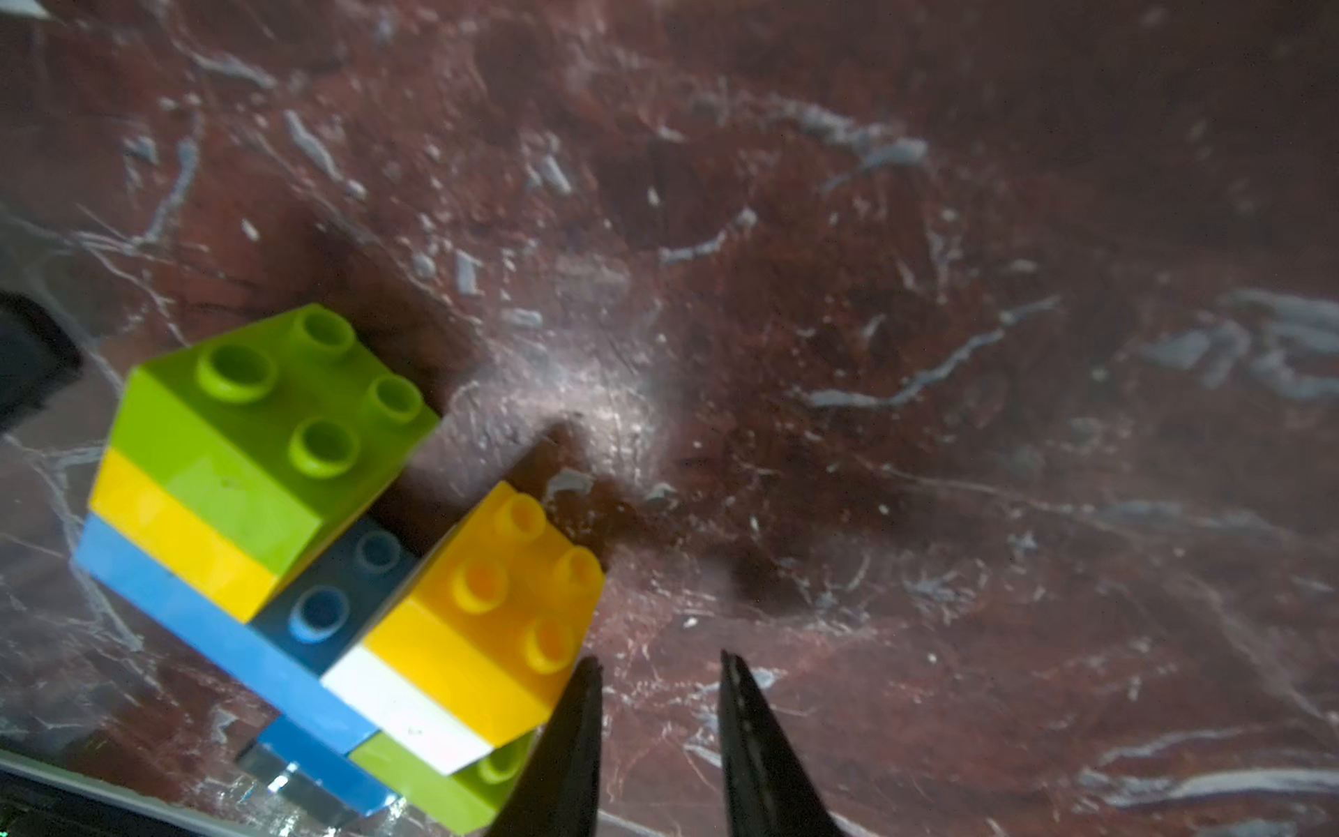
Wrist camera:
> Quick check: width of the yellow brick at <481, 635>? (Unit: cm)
About 3 cm.
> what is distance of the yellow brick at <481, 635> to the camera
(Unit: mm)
I'd estimate 79 mm.
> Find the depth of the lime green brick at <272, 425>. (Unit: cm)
The depth is 7 cm.
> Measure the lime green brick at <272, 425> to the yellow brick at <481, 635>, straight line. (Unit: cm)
The distance is about 5 cm.
